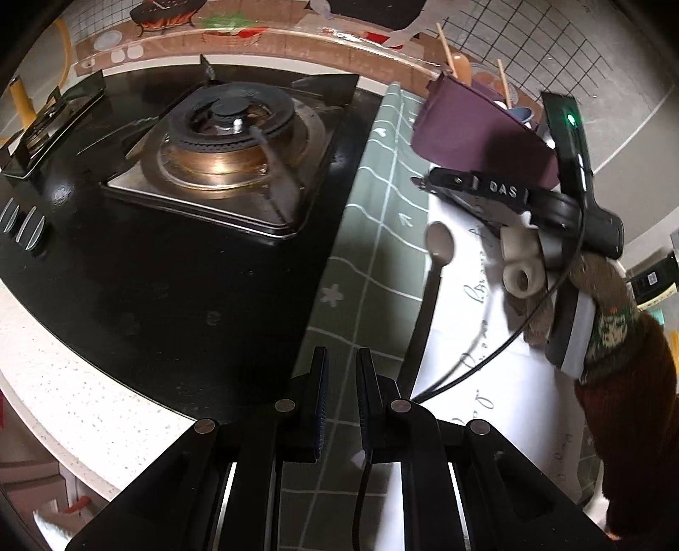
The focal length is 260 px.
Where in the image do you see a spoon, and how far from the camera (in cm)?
(441,246), 21.7 cm

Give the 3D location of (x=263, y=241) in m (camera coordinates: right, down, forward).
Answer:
(-0.053, -0.031, 0.170)

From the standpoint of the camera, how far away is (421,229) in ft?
0.71

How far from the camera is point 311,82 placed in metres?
0.19

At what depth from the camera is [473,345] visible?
0.19 m

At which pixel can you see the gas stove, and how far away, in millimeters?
(221, 144), 159 millimeters

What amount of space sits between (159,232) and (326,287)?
12.9 centimetres

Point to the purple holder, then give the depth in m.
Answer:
[480,136], 0.209 m

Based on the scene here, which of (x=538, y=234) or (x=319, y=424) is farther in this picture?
(x=538, y=234)

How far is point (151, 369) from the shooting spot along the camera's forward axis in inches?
4.82

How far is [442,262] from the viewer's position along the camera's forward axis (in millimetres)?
210

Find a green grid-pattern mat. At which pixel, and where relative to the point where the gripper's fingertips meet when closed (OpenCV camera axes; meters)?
[374,237], offset (0.024, -0.070, 0.056)

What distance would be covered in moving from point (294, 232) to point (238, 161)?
7.6 centimetres

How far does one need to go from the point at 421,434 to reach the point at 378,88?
0.43 metres

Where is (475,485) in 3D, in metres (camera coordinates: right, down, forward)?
(0.036, 0.054, 0.048)

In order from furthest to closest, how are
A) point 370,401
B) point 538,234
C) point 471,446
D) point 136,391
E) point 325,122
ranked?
point 325,122
point 538,234
point 136,391
point 370,401
point 471,446

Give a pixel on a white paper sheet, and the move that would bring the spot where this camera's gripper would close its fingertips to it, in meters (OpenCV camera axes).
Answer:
(509, 382), offset (0.149, 0.050, 0.053)

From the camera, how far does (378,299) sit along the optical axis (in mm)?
176

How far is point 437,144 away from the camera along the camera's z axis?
23.7cm

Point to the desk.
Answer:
[106,407]

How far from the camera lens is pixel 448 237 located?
0.22m

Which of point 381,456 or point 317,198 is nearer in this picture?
point 381,456

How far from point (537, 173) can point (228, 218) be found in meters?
0.32
